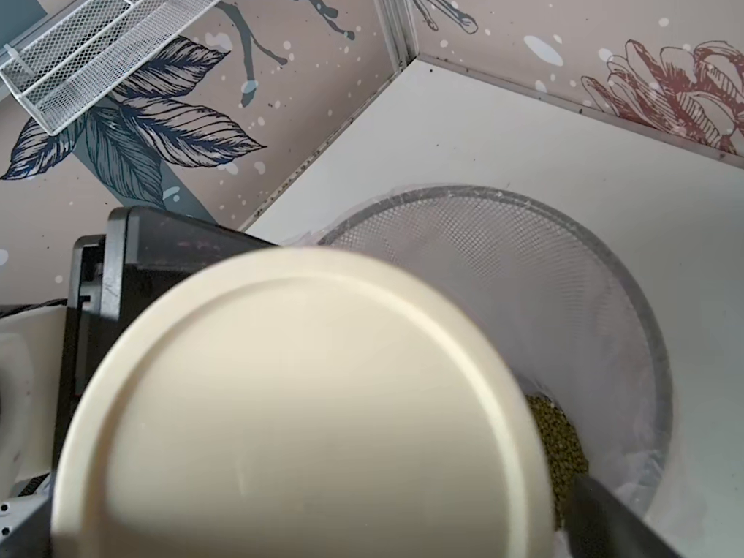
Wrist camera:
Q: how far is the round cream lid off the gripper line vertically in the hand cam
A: 0.014 m up.
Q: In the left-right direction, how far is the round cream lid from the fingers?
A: 0.005 m left.
